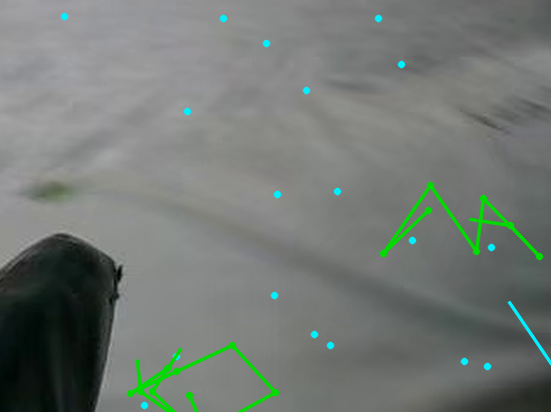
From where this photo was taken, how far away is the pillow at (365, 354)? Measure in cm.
27.8 centimeters.
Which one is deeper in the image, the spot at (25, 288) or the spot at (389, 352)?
The spot at (389, 352).
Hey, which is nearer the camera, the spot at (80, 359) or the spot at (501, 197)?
The spot at (80, 359).
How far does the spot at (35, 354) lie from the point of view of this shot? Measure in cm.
7.2 centimeters.
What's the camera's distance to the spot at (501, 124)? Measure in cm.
41.8 centimeters.
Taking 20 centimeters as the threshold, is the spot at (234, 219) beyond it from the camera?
Yes.
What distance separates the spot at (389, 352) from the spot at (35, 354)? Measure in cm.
22.4 centimeters.
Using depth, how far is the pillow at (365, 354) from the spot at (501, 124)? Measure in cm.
20.3 centimeters.
